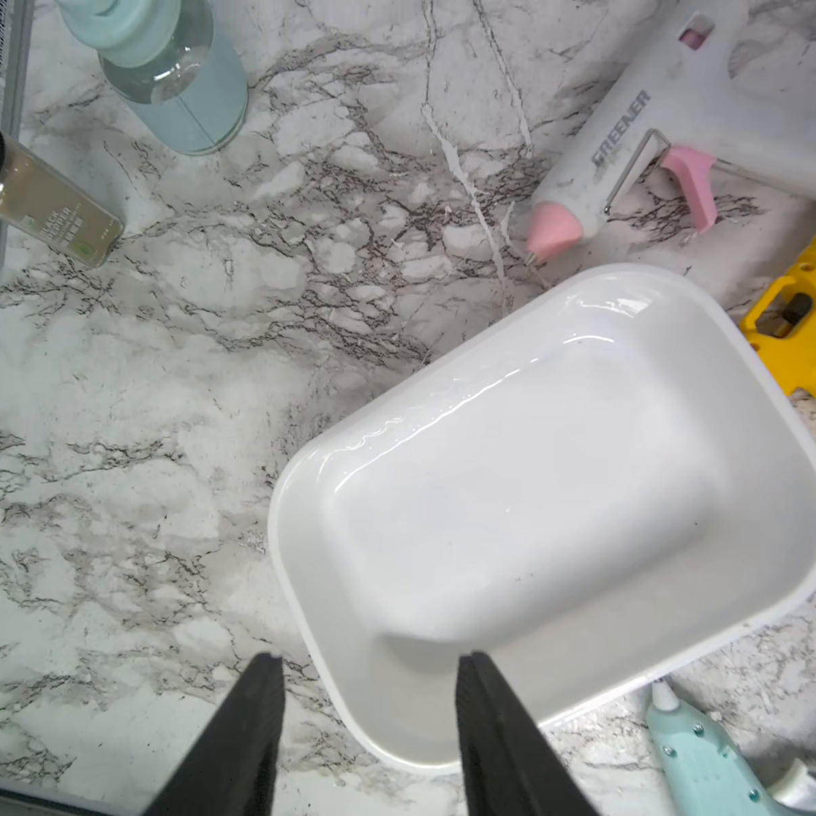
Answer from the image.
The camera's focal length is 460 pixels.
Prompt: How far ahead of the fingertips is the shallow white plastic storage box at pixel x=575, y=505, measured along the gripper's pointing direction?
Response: Along where the gripper points, the separation between its tips and the shallow white plastic storage box at pixel x=575, y=505 is 14.9 cm.

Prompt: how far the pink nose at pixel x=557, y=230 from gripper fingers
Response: The gap between the jaw tips and the pink nose at pixel x=557, y=230 is about 23.6 cm.

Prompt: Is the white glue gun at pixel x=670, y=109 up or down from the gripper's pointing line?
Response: For pointing at the white glue gun at pixel x=670, y=109, the required vertical shift in the gripper's own frame is up.

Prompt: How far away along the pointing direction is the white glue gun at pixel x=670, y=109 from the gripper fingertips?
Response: The along-axis distance from the fingertips to the white glue gun at pixel x=670, y=109 works out to 23.0 cm.

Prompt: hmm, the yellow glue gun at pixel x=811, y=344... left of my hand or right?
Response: To reach the yellow glue gun at pixel x=811, y=344, the hand has to go right.

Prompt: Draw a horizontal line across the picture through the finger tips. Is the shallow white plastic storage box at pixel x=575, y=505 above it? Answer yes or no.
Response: Yes.

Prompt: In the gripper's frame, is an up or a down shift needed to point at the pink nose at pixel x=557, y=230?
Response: For pointing at the pink nose at pixel x=557, y=230, the required vertical shift in the gripper frame is up.

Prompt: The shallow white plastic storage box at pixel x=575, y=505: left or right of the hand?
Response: From the hand's current position, the shallow white plastic storage box at pixel x=575, y=505 is to the right.

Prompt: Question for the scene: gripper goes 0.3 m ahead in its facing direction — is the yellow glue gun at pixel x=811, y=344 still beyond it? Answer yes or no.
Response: No.

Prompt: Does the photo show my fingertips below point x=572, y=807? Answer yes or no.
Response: No.

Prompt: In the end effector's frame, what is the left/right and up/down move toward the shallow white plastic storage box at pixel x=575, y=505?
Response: The sideways and vertical offset from the gripper's axis to the shallow white plastic storage box at pixel x=575, y=505 is 12.3 cm right and 7.3 cm down.

